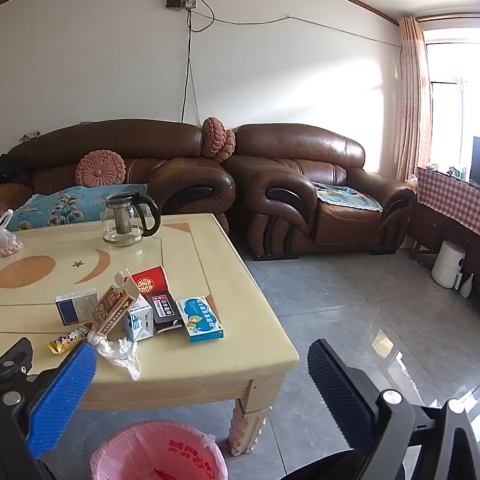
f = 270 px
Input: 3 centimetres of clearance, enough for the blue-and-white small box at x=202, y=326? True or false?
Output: False.
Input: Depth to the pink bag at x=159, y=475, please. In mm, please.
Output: 570 millimetres.
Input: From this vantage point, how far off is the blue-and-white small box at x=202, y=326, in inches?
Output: 18 inches.
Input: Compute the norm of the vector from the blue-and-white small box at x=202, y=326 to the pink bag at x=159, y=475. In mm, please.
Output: 510 millimetres.
